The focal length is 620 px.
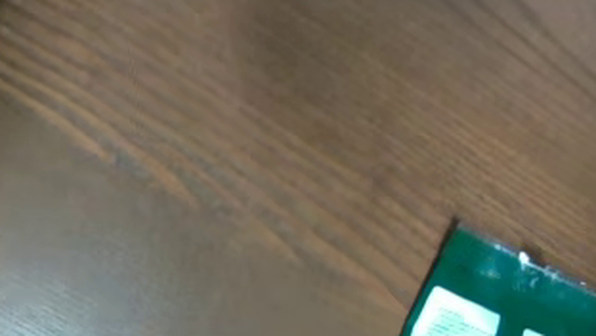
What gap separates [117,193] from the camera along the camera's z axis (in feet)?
1.231

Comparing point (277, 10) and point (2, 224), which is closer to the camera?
point (2, 224)

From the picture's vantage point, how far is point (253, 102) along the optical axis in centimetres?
39.9

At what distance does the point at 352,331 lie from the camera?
1.307 ft

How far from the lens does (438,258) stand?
0.414m

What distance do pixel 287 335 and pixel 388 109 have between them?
161mm

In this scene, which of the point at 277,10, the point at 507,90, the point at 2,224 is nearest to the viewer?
the point at 2,224

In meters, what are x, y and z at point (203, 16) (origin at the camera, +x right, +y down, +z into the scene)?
(-0.060, -0.094, 0.398)

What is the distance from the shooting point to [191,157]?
15.25 inches

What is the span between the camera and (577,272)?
0.436 m

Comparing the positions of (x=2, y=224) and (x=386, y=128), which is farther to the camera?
(x=386, y=128)

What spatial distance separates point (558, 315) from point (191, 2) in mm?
317

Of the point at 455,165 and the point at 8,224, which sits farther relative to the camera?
the point at 455,165

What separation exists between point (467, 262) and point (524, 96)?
0.121 meters

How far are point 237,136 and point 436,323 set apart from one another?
0.579ft

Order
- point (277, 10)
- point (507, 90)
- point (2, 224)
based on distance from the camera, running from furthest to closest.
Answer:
1. point (507, 90)
2. point (277, 10)
3. point (2, 224)

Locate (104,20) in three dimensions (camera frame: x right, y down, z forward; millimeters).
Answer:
(-119, -90, 384)

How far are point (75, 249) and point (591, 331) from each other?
346mm

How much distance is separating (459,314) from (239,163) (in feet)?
0.571

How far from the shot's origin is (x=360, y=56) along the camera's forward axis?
1.370ft

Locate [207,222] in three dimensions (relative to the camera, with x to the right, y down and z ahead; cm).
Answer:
(-5.7, 3.4, 38.5)

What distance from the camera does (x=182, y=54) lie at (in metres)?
0.393

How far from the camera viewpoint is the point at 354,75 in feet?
1.364
